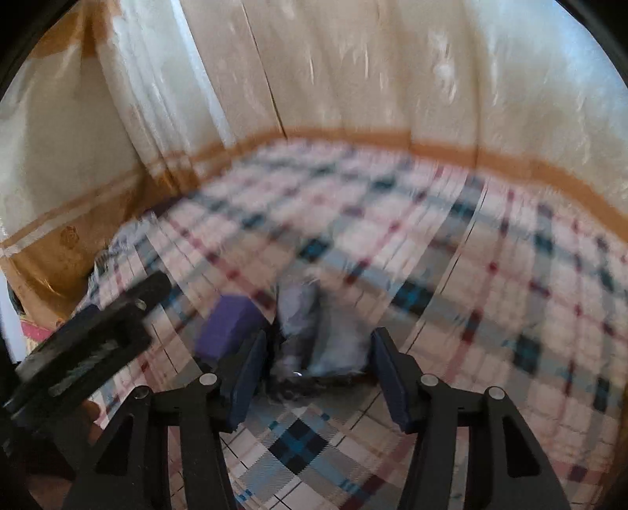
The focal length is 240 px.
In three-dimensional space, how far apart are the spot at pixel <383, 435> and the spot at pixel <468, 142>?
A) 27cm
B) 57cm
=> A
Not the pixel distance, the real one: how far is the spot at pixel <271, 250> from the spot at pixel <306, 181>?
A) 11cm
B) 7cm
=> A
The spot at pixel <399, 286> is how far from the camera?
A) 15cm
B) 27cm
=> A
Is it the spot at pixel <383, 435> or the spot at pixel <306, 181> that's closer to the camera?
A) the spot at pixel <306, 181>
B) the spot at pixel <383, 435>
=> B
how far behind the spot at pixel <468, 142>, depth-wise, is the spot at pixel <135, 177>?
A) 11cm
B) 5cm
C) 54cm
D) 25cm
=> C
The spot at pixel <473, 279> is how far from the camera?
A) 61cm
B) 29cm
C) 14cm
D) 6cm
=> C
